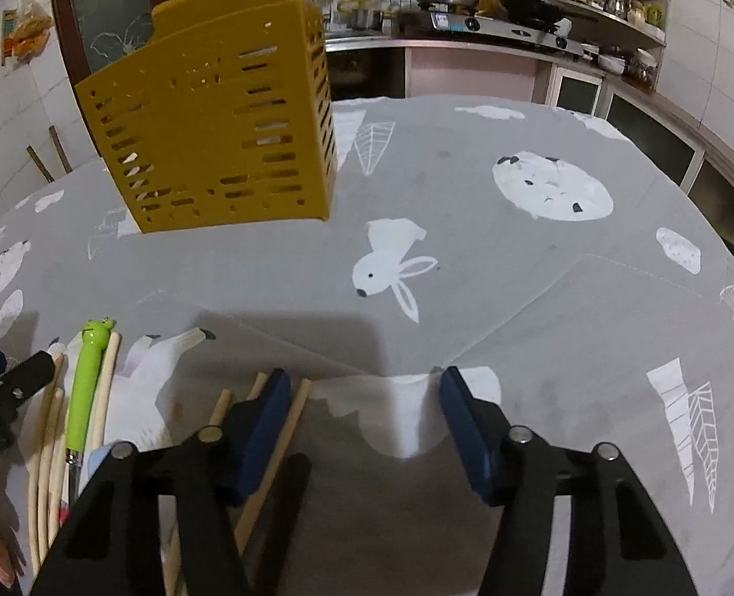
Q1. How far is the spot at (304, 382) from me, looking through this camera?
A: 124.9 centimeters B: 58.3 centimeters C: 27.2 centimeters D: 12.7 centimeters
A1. D

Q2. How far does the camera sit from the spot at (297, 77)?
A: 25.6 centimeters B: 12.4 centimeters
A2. B

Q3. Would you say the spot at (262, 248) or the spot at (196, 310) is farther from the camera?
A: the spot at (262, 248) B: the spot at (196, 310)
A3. A

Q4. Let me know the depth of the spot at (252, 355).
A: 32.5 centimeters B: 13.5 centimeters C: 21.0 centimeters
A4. B

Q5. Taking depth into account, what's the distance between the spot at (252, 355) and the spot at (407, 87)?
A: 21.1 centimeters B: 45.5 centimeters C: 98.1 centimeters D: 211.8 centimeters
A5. C

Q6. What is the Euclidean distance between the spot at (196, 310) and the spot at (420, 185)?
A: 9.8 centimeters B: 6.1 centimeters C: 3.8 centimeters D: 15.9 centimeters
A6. D

